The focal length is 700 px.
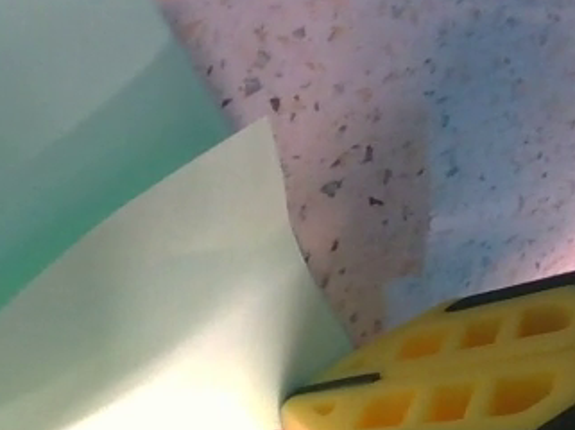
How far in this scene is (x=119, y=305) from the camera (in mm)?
110

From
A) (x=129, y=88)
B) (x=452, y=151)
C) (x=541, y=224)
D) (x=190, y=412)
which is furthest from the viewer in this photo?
(x=541, y=224)

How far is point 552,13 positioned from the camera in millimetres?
153

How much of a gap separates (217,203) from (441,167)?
5.4cm

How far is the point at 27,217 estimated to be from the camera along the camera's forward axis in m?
0.100

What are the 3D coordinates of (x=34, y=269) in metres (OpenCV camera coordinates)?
(-0.038, 0.008, 0.103)

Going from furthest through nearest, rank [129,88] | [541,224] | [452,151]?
[541,224], [452,151], [129,88]

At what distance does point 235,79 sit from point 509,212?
0.081 metres

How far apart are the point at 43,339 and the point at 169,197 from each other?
30 mm

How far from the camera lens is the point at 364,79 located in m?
0.129

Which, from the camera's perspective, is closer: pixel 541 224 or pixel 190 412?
pixel 190 412

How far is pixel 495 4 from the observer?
5.59 inches

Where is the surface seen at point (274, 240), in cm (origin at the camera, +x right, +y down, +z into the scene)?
(-0.2, 0.5, 12.6)

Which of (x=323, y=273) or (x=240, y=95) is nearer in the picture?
(x=240, y=95)

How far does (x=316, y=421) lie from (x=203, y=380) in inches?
0.86

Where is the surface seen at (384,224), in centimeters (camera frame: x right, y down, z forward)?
(1.9, 0.2, 14.3)

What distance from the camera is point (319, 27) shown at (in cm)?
12.0

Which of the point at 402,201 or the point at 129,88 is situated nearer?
the point at 129,88

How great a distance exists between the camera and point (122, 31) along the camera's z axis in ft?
0.331

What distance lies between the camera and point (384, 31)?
0.421ft

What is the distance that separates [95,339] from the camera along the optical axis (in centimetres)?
11.0

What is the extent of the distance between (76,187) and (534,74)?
4.02 inches

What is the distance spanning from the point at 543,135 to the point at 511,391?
0.074m
